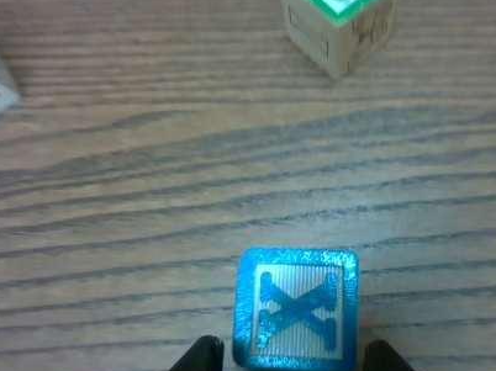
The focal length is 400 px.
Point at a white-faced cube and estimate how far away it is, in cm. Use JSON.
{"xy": [338, 22], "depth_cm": 12.1}
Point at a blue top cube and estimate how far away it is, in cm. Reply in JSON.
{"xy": [297, 287], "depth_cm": 9.8}
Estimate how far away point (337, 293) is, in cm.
9.7
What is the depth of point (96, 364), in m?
0.127
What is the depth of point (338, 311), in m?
0.096
